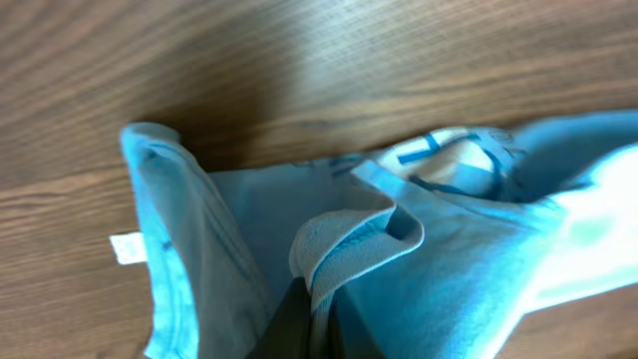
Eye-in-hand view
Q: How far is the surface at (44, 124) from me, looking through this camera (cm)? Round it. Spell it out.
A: Twenty-one centimetres.
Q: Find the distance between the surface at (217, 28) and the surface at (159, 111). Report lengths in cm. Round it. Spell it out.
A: Seven centimetres.
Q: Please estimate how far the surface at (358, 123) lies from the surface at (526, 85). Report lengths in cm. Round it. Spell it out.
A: Thirteen centimetres.
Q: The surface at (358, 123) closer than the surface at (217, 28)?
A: No.
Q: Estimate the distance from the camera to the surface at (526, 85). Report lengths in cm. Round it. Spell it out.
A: Twenty-three centimetres.
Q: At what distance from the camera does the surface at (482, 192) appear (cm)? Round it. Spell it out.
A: Twenty-five centimetres.
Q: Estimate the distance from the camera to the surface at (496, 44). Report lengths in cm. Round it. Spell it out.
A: Twenty-two centimetres.
